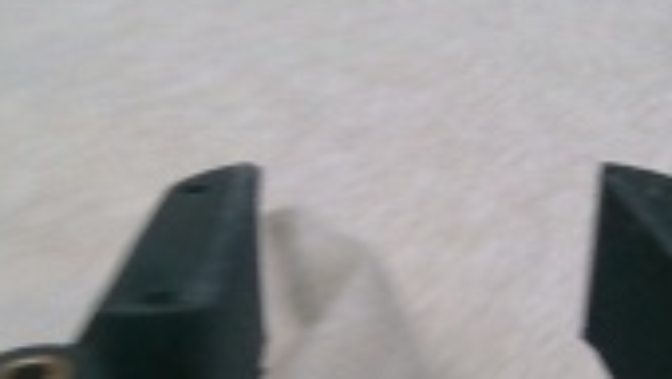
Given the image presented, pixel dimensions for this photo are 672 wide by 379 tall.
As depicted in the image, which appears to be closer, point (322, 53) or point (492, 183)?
point (492, 183)

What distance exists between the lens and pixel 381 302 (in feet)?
0.574

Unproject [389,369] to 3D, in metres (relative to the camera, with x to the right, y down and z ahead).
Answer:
(0.010, 0.035, 0.161)

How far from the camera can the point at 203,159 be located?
209mm

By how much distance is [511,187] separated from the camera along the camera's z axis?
0.669 feet

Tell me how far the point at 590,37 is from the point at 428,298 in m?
0.109

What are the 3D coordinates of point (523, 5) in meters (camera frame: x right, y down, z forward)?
(0.056, -0.053, 0.258)

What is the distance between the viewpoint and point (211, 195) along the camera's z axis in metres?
0.105

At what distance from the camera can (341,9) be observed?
25.5 centimetres

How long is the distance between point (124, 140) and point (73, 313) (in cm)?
5.3

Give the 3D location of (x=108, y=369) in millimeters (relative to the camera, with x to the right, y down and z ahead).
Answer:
(-21, 17, 79)

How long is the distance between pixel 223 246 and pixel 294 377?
0.073 meters

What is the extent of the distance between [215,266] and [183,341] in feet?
0.033

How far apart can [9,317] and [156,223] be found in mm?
92

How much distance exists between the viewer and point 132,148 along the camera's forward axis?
211 mm

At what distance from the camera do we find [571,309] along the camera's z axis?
177mm

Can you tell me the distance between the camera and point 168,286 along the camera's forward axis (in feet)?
0.273

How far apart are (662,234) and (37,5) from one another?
209 mm

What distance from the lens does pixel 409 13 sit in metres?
0.255
